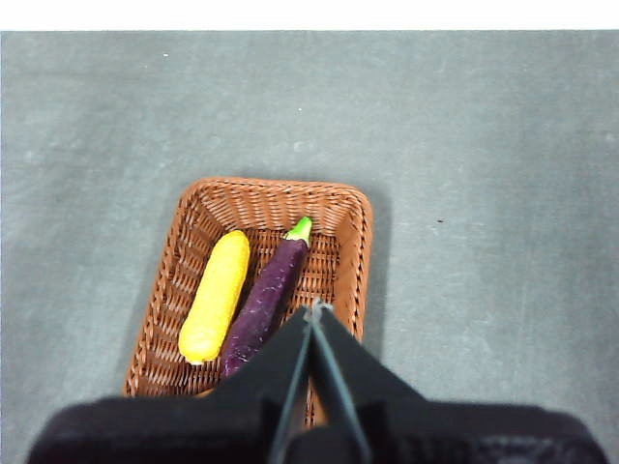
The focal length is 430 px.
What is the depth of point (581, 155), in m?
0.50
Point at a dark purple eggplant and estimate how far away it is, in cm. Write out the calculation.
Location: (272, 290)
Edges: (252, 289), (284, 307)
Apparent size = √((284 - 252)² + (307 - 289)²) = 37 px
Actual size ≈ 3.5 cm
Distance = focal length × actual size / apparent size = 430 × 3.5 / 37 = 40.7 cm
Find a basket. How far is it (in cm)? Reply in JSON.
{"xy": [218, 205], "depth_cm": 46.5}
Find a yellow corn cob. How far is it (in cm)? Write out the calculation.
Location: (207, 323)
Edges: (191, 362), (242, 233)
Apparent size = √((242 - 191)² + (362 - 233)²) = 139 px
Actual size ≈ 13.1 cm
Distance = focal length × actual size / apparent size = 430 × 13.1 / 139 = 40.5 cm
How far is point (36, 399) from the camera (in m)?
0.43
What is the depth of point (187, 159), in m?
0.54
